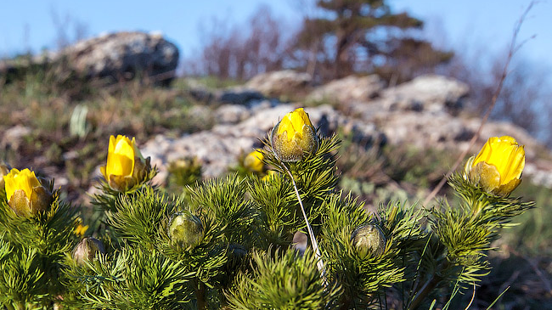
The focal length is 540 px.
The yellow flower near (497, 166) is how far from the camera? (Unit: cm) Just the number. 38.4
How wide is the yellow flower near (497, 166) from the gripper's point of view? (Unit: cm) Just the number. 3.7
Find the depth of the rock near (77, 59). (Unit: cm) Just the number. 195.5
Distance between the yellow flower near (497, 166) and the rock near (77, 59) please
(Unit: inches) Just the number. 68.9
